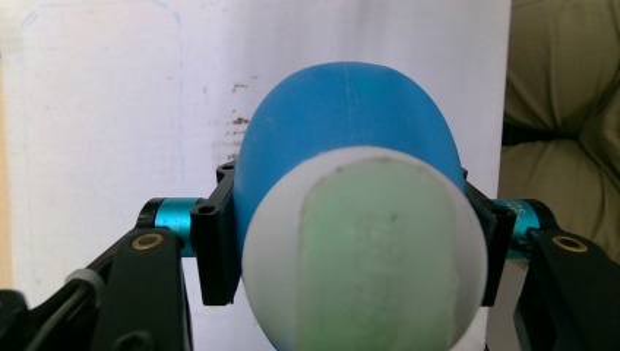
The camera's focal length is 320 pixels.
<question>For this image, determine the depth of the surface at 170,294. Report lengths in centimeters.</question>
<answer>Roughly 5.8 cm.</answer>
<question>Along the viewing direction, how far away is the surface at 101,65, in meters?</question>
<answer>Close to 0.321 m.</answer>
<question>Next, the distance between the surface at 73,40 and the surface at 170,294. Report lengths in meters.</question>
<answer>Around 0.377 m, point to point.</answer>
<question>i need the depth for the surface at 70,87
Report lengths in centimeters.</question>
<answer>It's 32.7 cm away.</answer>
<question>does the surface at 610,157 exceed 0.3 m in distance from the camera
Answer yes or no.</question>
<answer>yes</answer>
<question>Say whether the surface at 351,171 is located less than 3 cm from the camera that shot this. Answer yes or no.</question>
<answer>no</answer>
